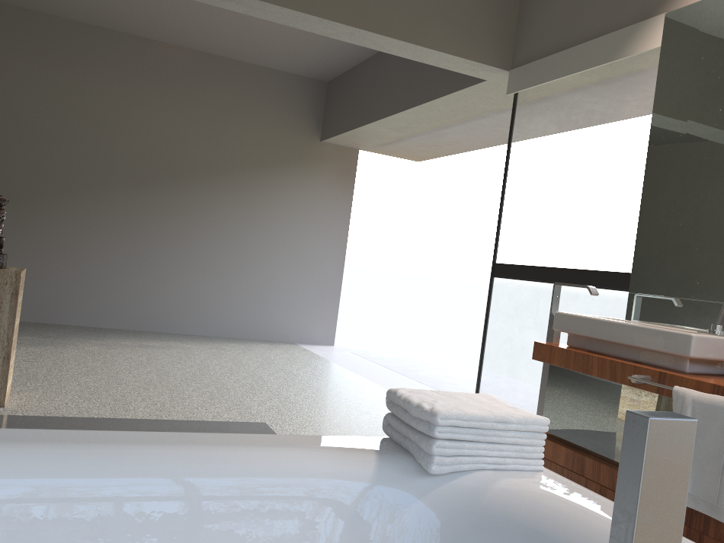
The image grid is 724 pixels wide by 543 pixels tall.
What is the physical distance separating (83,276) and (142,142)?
149 centimetres

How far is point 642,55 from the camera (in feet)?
27.4

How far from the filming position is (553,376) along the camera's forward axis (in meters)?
2.99

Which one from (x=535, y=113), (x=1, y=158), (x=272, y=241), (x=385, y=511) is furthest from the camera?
(x=535, y=113)

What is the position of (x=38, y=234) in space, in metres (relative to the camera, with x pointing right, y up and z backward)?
(-3.17, 0.36, -6.62)

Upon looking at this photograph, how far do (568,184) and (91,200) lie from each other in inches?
184

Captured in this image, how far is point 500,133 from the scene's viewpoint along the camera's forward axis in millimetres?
6124

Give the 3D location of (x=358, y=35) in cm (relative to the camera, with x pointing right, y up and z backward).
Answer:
(-2, 141, -403)

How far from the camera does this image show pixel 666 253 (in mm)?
3019

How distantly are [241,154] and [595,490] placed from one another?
5.65m

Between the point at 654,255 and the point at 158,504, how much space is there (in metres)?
2.51

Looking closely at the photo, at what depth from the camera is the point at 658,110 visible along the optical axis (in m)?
3.16

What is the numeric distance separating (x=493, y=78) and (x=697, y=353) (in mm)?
2680

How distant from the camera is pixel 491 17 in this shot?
4265 millimetres

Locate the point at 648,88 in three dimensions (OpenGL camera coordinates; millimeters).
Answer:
(3634, 2323, -8579)

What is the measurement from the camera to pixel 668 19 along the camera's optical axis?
3.17 m

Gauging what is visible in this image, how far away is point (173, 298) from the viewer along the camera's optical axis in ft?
23.5

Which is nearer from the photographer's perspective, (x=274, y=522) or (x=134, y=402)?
(x=274, y=522)

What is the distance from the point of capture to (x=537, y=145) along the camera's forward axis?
6845 millimetres

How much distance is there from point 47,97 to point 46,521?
6.26 meters

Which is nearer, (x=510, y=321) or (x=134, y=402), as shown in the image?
(x=134, y=402)

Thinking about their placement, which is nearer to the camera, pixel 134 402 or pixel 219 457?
pixel 219 457

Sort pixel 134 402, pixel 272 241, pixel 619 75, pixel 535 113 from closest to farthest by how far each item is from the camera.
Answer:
1. pixel 134 402
2. pixel 272 241
3. pixel 619 75
4. pixel 535 113
